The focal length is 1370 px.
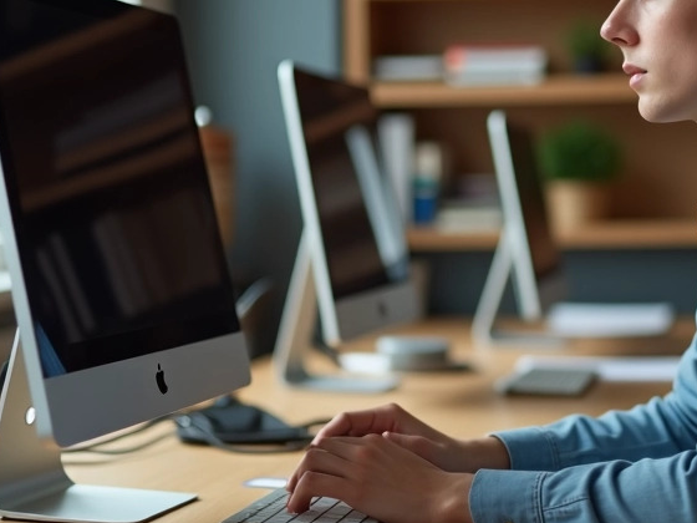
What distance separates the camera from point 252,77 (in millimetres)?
3683

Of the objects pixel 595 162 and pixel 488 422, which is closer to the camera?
pixel 488 422

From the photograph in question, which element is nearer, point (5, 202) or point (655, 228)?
point (5, 202)

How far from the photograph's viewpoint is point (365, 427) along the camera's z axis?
5.00ft

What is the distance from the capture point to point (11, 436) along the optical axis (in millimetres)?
1479

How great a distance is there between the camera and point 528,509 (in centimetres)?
129

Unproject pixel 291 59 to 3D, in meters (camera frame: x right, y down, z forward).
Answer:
(-0.15, -0.54, 3.68)

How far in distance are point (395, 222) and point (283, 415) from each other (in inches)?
28.6

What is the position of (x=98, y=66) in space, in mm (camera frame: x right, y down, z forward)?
(-262, -206, 1461)

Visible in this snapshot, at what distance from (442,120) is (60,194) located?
2656 mm

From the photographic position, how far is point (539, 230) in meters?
3.17

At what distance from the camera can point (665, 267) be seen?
370cm

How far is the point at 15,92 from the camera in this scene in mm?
1300

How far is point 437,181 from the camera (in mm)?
3746

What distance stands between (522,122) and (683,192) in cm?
50

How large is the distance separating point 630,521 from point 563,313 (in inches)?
88.6

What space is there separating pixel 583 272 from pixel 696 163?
0.45m

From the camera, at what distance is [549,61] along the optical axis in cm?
388

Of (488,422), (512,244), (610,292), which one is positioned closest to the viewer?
(488,422)

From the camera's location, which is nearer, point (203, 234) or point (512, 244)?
point (203, 234)

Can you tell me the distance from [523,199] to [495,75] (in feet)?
2.58

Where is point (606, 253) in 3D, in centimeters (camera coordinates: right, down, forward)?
(71, -2, 374)

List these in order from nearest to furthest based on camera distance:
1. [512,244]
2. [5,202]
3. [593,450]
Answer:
[5,202]
[593,450]
[512,244]
